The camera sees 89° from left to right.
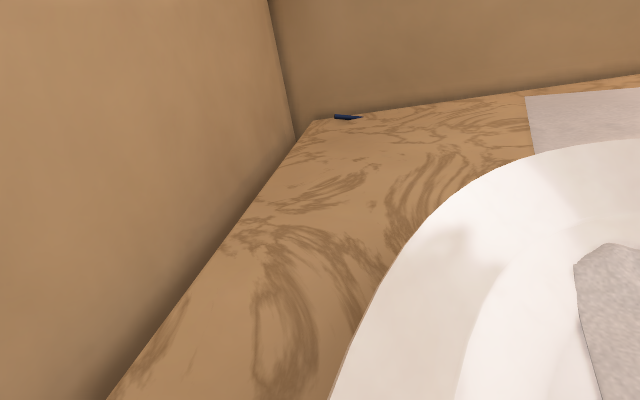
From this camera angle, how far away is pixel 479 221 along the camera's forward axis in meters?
0.279

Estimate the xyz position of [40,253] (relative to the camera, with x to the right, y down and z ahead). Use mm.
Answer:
(-255, 49, 299)

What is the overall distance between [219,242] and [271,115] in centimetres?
48.8

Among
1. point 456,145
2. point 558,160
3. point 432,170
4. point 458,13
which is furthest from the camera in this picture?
point 458,13

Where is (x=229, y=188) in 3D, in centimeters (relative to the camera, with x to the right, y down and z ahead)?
(-18.5, -2.3, 66.9)

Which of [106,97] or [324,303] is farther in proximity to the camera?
[106,97]

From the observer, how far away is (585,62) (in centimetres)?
97.7

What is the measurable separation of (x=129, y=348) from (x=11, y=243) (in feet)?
0.593

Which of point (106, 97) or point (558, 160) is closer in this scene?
point (558, 160)

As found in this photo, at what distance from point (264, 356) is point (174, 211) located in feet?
0.982

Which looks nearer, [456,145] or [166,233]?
[166,233]

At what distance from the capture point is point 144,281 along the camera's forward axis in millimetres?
419

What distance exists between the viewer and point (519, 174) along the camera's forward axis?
1.055 feet

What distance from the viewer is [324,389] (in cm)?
23.8

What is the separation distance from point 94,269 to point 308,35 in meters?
0.949

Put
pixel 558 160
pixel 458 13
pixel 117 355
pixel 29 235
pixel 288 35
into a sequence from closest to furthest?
pixel 29 235 < pixel 558 160 < pixel 117 355 < pixel 458 13 < pixel 288 35

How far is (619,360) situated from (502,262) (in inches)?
3.42

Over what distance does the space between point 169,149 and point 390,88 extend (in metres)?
0.808

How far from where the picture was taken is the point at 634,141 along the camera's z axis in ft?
1.079

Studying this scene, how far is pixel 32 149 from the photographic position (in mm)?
300

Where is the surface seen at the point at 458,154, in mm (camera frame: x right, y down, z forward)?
(261, -86, 618)

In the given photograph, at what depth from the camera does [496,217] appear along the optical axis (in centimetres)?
28.8

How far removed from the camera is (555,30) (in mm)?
953
